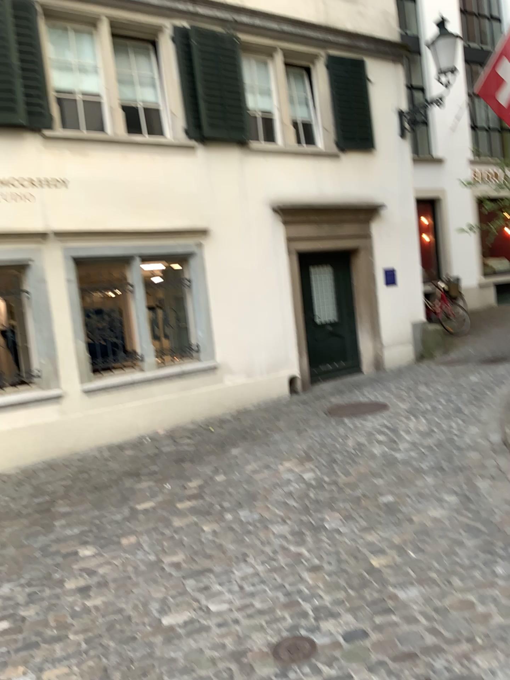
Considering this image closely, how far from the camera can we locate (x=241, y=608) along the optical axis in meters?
2.68

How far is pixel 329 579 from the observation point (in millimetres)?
2854

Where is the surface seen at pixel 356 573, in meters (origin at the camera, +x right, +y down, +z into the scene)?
(0.51, 1.19, 2.88)

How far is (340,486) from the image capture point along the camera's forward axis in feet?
13.6

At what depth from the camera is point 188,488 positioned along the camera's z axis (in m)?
4.53

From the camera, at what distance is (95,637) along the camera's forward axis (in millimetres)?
2613

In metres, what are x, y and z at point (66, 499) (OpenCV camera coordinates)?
(-1.55, 1.32, 4.64)

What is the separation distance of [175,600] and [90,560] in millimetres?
849

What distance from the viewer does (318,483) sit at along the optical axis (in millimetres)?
4266

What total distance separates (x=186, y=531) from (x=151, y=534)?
24 cm

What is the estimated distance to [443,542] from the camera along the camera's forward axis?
312 cm

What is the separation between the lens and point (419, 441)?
495 centimetres

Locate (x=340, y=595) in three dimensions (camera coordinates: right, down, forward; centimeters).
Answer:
(40, 122, 270)

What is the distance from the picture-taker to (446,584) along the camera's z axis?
2.71 metres
